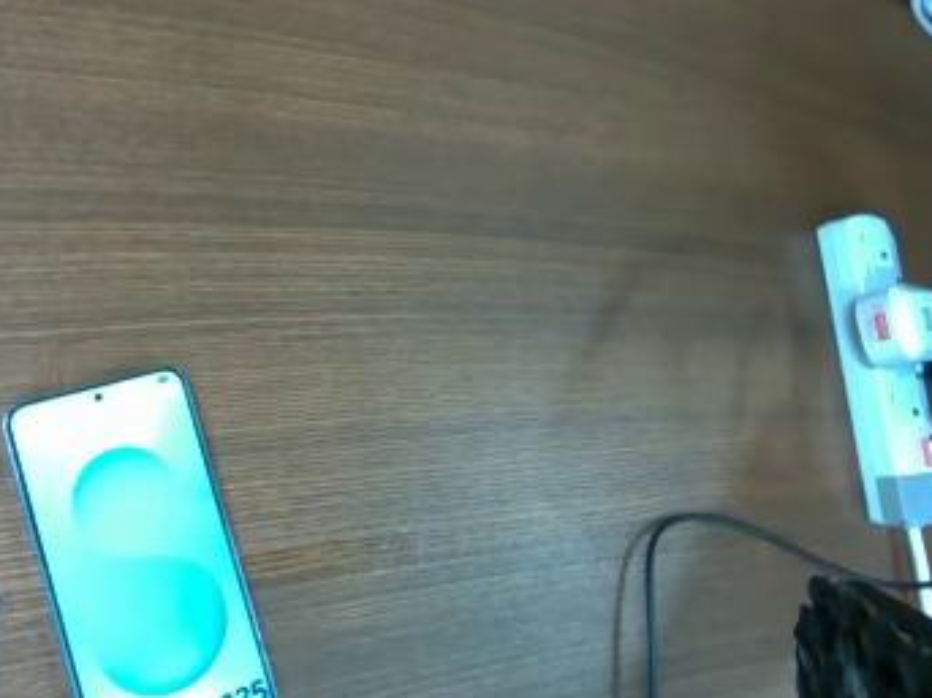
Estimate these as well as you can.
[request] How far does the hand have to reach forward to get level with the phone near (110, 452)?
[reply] 206 millimeters
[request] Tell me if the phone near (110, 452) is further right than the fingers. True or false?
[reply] False
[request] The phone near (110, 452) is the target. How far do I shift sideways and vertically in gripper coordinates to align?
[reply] 114 millimeters left, 125 millimeters down
